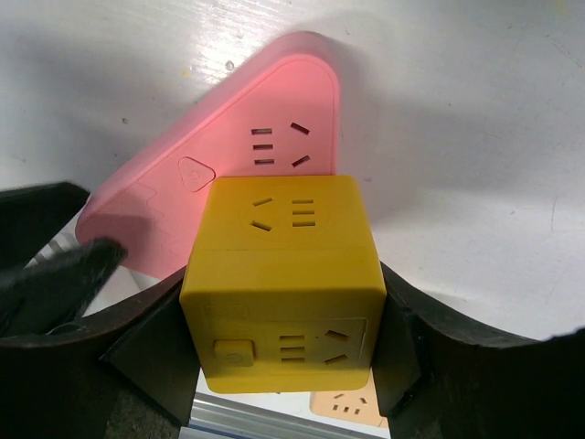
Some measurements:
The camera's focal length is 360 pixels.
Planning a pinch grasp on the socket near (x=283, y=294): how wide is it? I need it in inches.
about 2.2 inches
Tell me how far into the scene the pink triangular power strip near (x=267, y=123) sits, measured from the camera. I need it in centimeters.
about 12.8 centimeters
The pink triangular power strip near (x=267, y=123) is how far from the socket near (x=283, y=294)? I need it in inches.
about 2.5 inches
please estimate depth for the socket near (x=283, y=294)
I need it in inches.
about 3.9 inches
